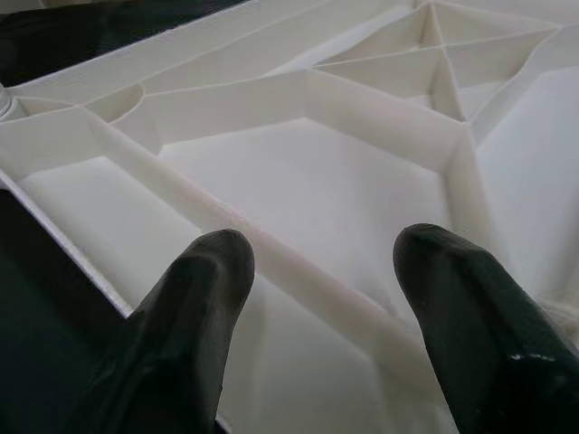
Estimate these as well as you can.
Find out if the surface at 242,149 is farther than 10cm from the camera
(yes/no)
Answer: Yes.
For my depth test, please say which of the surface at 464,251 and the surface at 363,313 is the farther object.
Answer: The more distant is the surface at 363,313.
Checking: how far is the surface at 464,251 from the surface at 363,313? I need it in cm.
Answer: I get 4.9cm.
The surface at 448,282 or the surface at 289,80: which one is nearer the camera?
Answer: Closer: the surface at 448,282
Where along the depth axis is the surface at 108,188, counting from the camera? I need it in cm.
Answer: Depth: 16.8cm.
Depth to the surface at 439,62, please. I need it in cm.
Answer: Estimated at 20.6cm.
